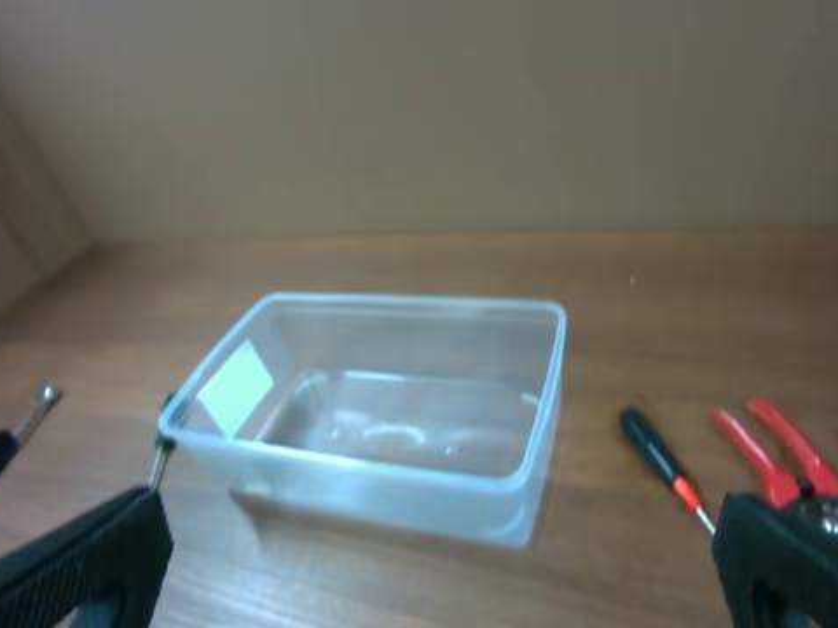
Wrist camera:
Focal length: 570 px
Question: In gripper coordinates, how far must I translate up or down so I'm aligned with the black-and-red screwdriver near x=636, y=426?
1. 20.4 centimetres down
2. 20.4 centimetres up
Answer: 1

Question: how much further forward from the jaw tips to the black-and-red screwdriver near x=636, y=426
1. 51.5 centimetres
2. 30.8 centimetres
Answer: 2

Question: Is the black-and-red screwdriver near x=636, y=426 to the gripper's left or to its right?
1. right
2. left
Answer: 1

